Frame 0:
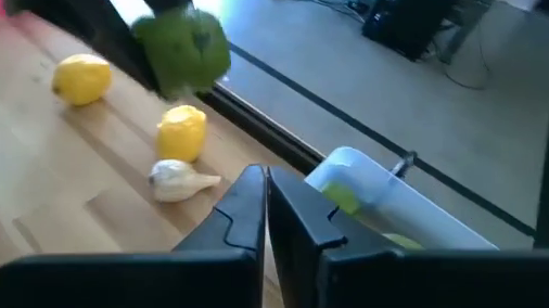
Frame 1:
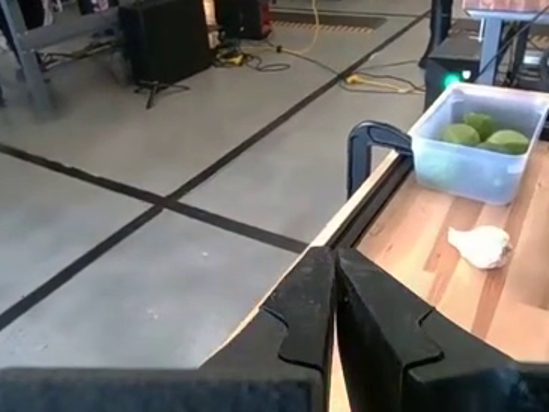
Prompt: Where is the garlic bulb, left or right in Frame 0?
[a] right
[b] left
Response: b

